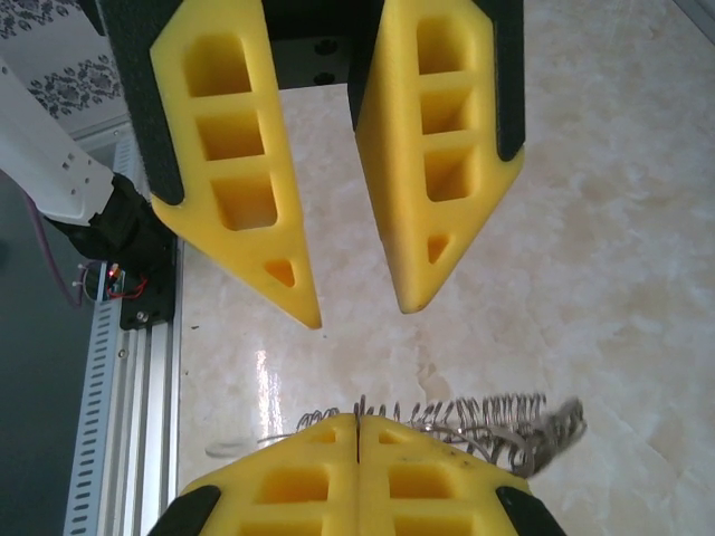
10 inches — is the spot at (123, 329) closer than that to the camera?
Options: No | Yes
No
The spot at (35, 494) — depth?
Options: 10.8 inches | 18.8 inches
18.8 inches
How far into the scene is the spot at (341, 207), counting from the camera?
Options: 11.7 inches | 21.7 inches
21.7 inches
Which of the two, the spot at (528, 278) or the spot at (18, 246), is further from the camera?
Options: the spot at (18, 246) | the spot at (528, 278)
the spot at (18, 246)
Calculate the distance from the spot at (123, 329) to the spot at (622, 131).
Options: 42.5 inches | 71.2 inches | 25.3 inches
25.3 inches
